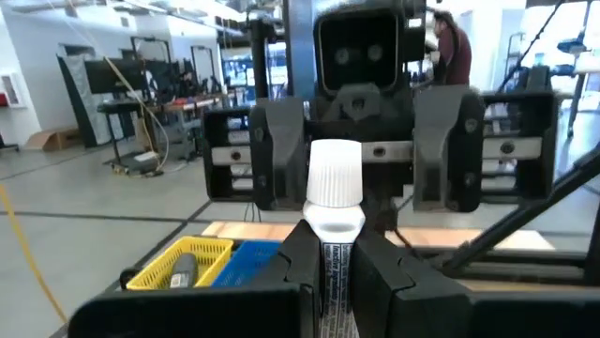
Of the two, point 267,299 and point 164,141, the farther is point 164,141.
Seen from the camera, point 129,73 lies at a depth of 3.84 m.
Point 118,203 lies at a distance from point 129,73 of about 1.77 m.
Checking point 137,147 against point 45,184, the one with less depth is point 45,184.
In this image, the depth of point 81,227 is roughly 2.62 m.
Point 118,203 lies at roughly 3.09 m from the camera.
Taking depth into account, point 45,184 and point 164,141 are 1.49 m apart.
